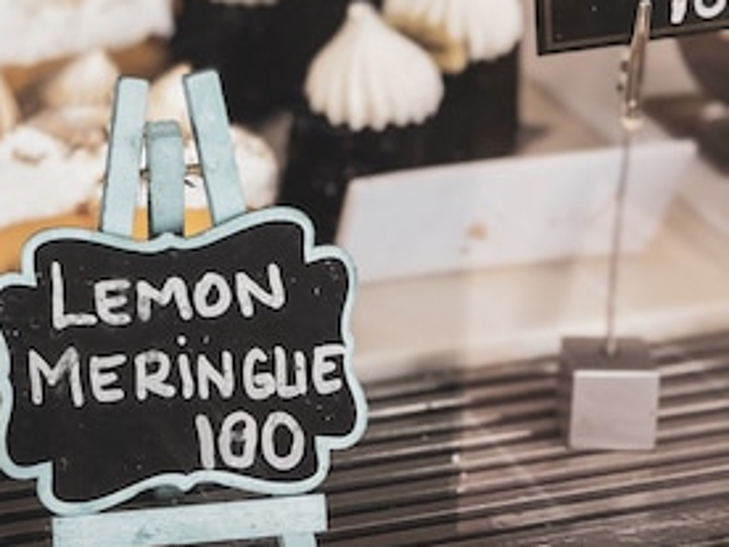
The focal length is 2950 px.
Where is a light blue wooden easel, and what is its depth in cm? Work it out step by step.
Position in the image: (170, 220)
Endpoints: (186, 77), (186, 543)
Size in pixels = 543 - 77 = 466 px
Physical size ≈ 11.2 cm
Depth = focal length * physical size / size in pixels = 2950 * 11.2 / 466 = 70.9 cm
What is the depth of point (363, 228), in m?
0.884
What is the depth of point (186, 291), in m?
0.700
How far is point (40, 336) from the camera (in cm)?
69.9
